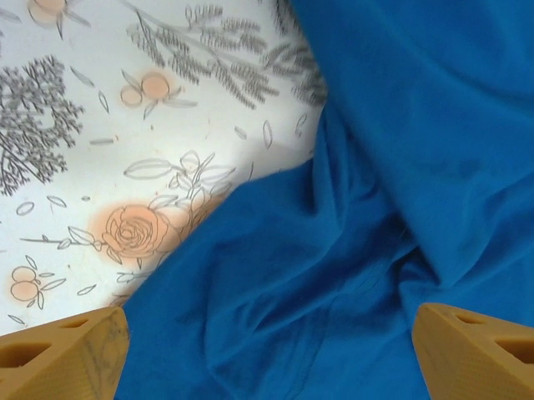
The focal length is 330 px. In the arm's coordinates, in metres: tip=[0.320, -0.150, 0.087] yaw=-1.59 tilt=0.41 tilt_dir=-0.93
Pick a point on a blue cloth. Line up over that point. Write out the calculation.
Blue cloth: pixel (289, 299)
Going straight down, the gripper lands at: (221, 245)
Gap right in the image ≈ 0.037 m
Gap up in the image ≈ -0.035 m
Image right, in the arm's axes = (cos(yaw), sin(yaw)) = (cos(-1.59), sin(-1.59)) = (-0.019, -1.000)
Image up, in the arm's axes = (-sin(yaw), cos(yaw)) = (1.000, -0.019)
Move = gap right · image right + gap up · image up = 0.037 · (-0.019, -1.000) + (-0.035) · (1.000, -0.019) = (-0.036, -0.036) m
Target = tip + move = (0.320, -0.150) + (-0.036, -0.036) = (0.284, -0.186) m
Length of the move = √((-0.036)² + (-0.036)²) = 0.051 m
Lined up already (within 0.02 m)? 0.051 ≥ 0.02, so no
